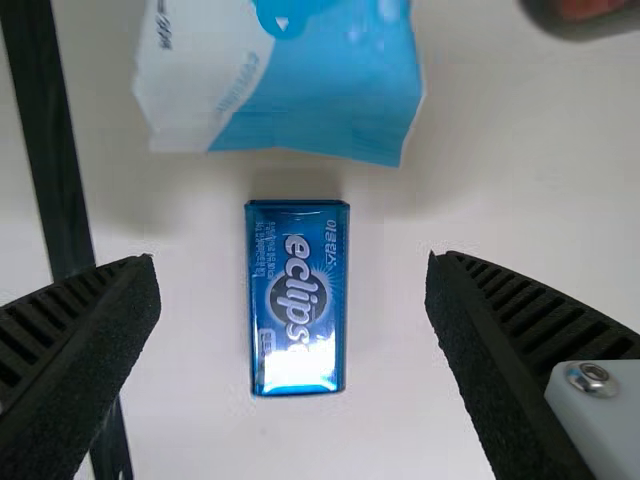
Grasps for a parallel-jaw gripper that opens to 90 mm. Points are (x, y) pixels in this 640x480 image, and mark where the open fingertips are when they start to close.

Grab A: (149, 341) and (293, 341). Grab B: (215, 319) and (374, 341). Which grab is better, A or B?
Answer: B

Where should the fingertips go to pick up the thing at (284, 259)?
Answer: [[224, 295], [368, 290]]

